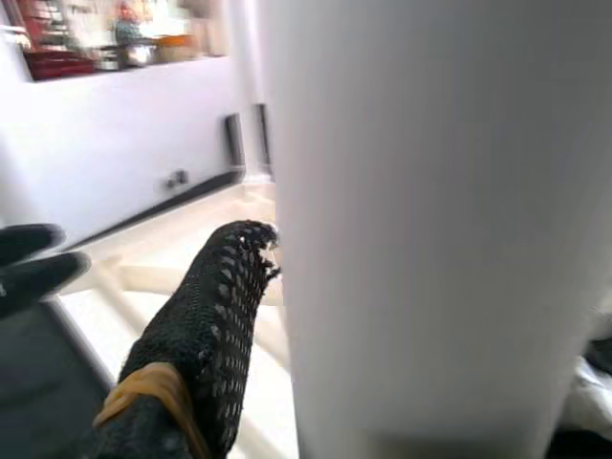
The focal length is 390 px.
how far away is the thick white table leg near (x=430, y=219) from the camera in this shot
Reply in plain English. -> The picture puts the thick white table leg near (x=430, y=219) at a depth of 1.8 inches.
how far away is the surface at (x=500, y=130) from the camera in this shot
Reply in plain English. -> The picture puts the surface at (x=500, y=130) at a depth of 1.5 inches.
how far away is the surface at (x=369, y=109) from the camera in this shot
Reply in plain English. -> The picture puts the surface at (x=369, y=109) at a depth of 1.7 inches.
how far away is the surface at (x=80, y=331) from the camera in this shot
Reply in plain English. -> The picture puts the surface at (x=80, y=331) at a depth of 15.3 inches.
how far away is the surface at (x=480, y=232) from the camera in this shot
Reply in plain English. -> The picture puts the surface at (x=480, y=232) at a depth of 1.7 inches.
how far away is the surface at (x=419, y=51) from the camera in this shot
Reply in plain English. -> The picture puts the surface at (x=419, y=51) at a depth of 1.5 inches.
